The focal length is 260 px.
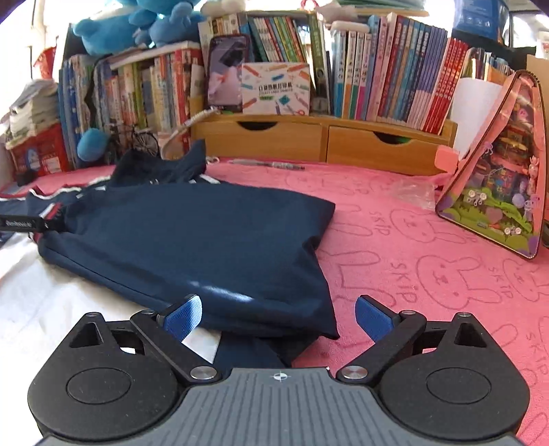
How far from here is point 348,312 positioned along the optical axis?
0.195m

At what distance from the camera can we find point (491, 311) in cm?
18.3

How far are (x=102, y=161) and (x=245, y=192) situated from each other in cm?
44.4

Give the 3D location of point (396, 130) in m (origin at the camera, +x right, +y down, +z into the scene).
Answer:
(0.203, -0.187, 0.393)

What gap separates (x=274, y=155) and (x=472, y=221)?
0.346 metres

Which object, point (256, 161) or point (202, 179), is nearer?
point (202, 179)

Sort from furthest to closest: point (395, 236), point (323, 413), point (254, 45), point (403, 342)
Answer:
point (254, 45), point (395, 236), point (403, 342), point (323, 413)

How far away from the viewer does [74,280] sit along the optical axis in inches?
7.57

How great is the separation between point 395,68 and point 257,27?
27.3 cm

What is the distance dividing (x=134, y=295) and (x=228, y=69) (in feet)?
1.410

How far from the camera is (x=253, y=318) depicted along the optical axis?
0.517 ft

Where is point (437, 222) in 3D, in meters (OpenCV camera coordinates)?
(0.218, -0.020, 0.310)

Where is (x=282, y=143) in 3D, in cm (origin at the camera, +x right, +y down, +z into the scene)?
(0.3, -16.5, 43.6)

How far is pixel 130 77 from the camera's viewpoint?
1.320ft

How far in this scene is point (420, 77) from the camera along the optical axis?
0.360 metres

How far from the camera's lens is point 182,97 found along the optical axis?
0.405m

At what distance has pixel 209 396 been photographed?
47 mm

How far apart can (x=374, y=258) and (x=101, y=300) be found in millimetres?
262

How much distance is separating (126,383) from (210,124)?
0.458m

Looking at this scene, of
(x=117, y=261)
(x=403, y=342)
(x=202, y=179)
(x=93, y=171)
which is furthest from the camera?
(x=93, y=171)

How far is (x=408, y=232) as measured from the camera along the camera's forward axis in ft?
0.945

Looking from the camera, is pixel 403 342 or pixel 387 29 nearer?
pixel 403 342
